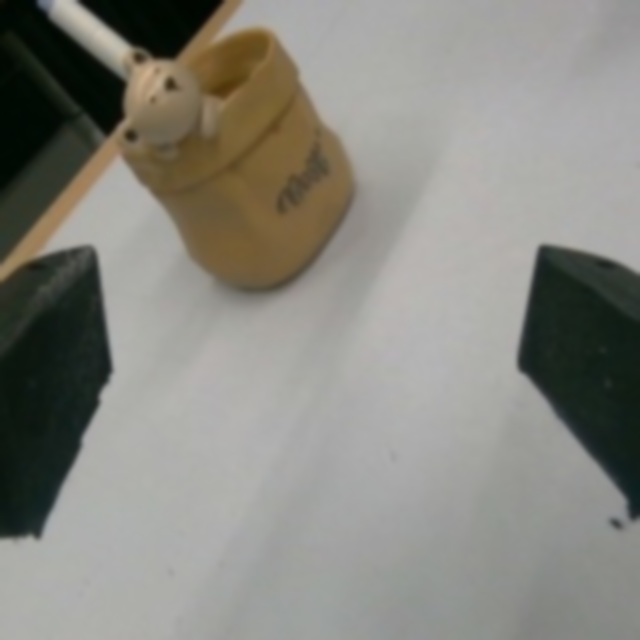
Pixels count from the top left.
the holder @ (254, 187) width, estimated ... 72 mm
